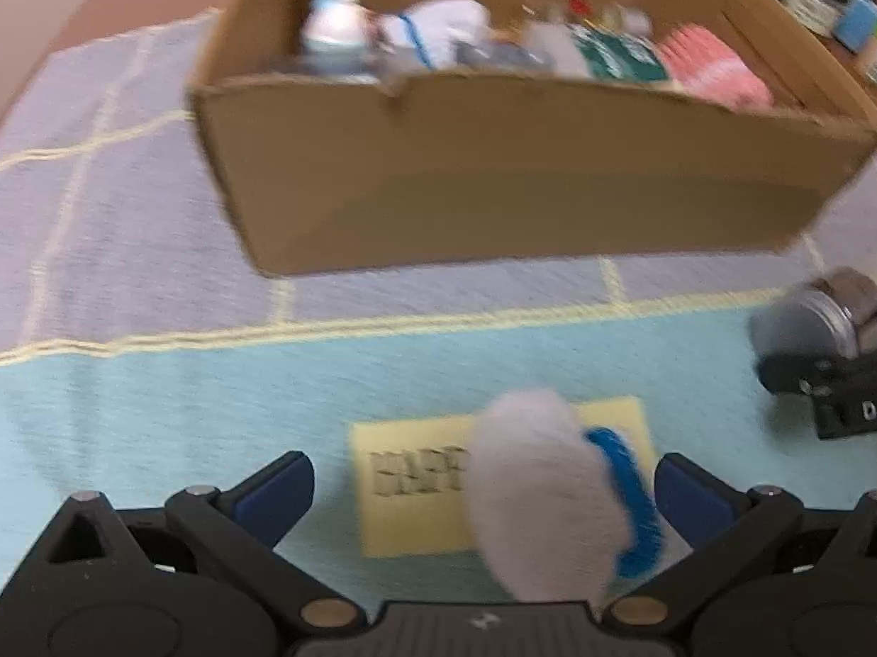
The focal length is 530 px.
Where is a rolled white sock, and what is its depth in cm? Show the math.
Pixel: (546, 502)
Endpoints: (476, 543), (633, 452)
Span in pixels = sqrt((633 - 476)^2 + (543 - 452)^2) = 181 px
Actual span ≈ 6.7 cm
Distance from the camera = focal length * actual span / span in pixels = 530 * 6.7 / 181 = 19.6 cm
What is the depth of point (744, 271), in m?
0.262
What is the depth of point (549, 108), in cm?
15.6
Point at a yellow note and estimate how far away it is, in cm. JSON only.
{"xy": [412, 487], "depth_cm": 19.0}
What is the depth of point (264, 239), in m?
0.200
